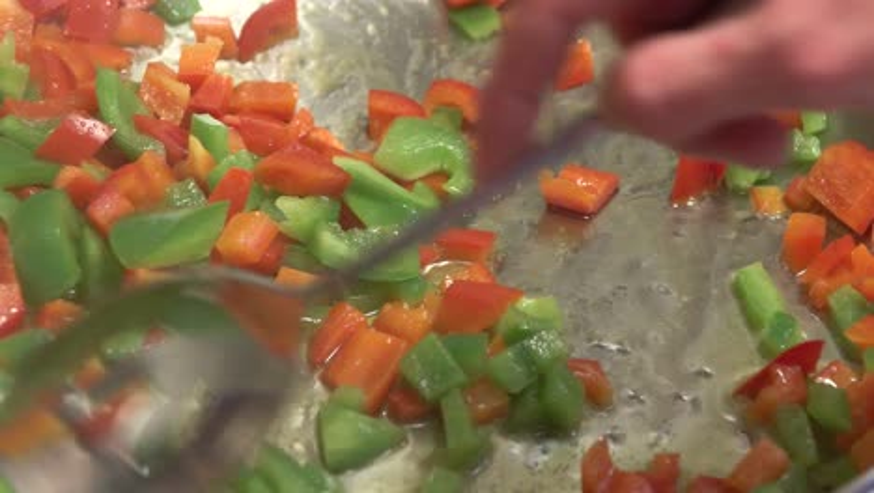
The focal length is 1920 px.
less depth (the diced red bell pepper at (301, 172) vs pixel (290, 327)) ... pixel (290, 327)
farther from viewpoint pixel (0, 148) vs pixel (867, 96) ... pixel (0, 148)
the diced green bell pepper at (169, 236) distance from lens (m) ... 0.374
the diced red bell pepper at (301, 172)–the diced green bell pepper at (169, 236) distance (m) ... 0.032
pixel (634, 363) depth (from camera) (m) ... 0.377
